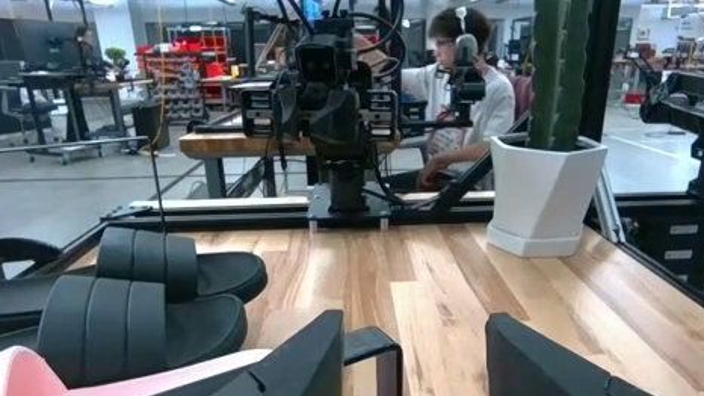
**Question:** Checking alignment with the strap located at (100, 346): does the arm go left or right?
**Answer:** The strap located at (100, 346)? left.

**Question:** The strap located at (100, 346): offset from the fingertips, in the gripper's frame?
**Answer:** Move 6.9 inches to the left, 3.8 inches down and 6.1 inches forward.

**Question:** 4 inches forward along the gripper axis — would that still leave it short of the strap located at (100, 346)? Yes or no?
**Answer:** Yes.

